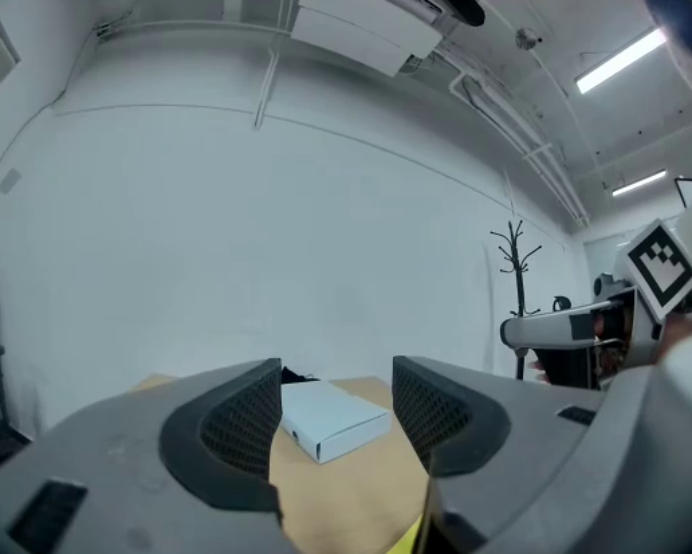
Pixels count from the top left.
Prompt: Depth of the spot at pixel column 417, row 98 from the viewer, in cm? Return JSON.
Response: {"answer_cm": 150.8}

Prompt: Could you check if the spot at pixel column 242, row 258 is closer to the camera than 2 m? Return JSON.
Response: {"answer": true}

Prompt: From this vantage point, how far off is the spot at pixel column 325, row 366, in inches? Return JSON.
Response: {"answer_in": 34.3}

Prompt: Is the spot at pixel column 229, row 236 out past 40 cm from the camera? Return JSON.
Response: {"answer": true}

